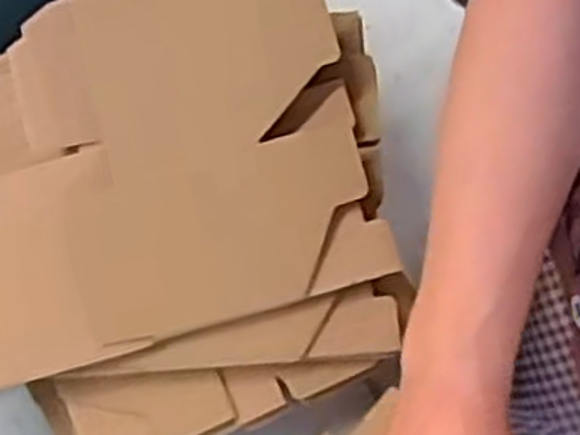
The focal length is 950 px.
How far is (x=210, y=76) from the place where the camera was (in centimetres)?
52.6

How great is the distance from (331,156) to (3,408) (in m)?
0.249

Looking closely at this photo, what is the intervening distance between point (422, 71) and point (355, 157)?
0.386 ft

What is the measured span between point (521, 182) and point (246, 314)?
0.172 metres

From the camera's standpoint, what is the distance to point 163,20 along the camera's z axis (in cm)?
52.4

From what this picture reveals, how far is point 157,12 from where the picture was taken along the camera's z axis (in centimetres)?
52.4

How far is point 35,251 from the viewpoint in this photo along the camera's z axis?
0.515 metres

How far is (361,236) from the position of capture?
1.716 ft

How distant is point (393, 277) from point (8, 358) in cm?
21.4

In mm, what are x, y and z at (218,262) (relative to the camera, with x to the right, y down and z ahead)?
(-39, 24, 519)

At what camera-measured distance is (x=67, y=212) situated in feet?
1.703

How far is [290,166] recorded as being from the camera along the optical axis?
1.719ft

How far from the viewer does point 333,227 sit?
1.711 feet

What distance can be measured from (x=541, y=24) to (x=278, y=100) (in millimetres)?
168

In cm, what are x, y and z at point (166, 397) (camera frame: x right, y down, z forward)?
(-6.9, 10.0, 52.9)

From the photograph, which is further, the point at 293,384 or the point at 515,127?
the point at 293,384

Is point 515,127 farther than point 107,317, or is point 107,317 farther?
point 107,317

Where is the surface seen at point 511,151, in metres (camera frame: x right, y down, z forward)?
(0.097, -0.029, 0.422)

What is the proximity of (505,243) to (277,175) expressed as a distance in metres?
0.144

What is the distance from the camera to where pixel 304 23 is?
0.530 m

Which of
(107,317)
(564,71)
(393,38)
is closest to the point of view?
(564,71)

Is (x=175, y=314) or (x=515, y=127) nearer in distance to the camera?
(x=515, y=127)

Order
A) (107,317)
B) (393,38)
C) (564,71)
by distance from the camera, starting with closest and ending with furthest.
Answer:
(564,71)
(107,317)
(393,38)
